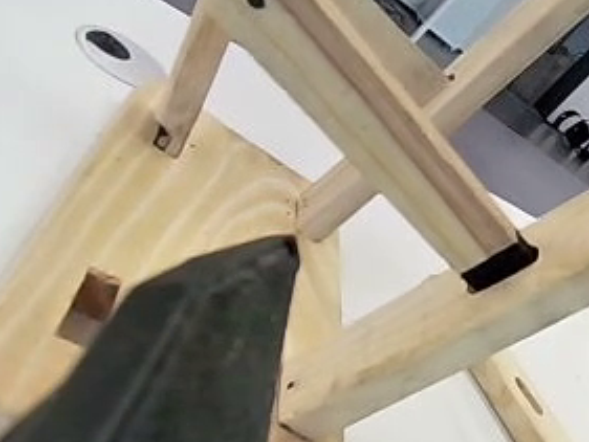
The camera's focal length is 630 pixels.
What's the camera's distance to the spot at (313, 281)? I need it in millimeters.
338 mm
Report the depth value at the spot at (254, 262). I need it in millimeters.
89 mm
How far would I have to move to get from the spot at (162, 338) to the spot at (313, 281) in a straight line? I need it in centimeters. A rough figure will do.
27 cm
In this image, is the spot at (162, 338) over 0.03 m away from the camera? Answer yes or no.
yes
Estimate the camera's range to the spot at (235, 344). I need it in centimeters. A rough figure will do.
8 cm
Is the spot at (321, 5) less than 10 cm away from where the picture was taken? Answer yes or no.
no
